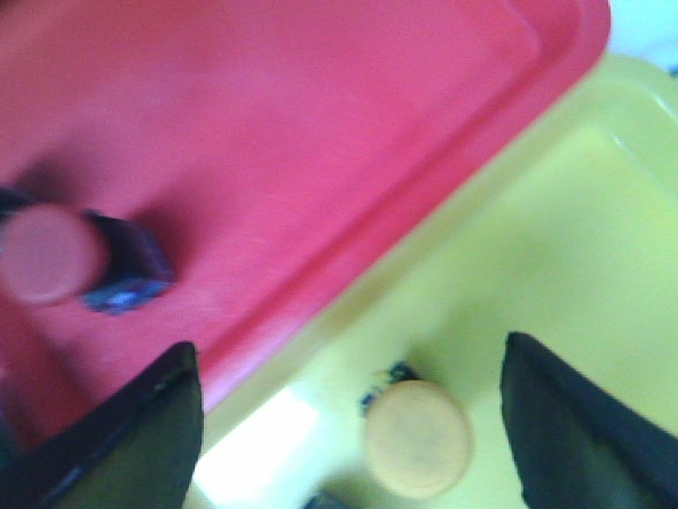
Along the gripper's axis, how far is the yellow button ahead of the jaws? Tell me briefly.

Roughly 0.056 metres ahead of the tips.

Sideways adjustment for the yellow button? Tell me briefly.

Close to 0.020 metres right.

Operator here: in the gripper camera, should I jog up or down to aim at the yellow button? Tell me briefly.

Direction: down.

